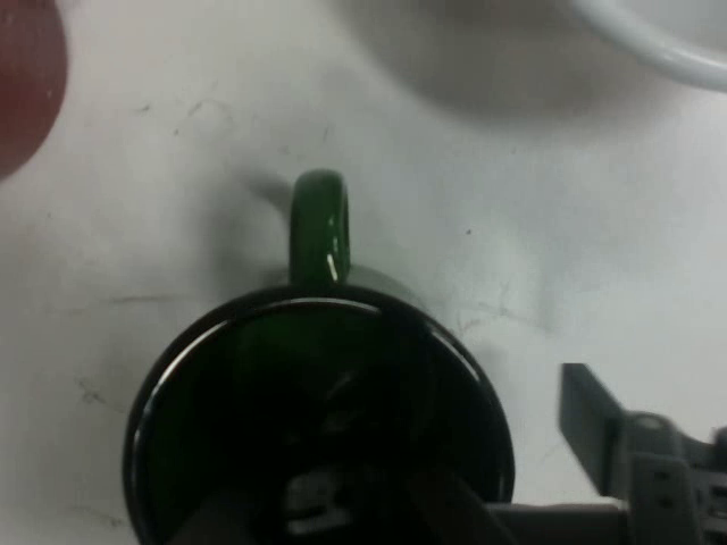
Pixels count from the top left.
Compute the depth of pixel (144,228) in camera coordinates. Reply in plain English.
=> Maybe 22.7 cm.
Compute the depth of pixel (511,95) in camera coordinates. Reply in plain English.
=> Maybe 21.9 cm.
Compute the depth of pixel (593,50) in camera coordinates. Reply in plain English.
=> Maybe 21.6 cm.
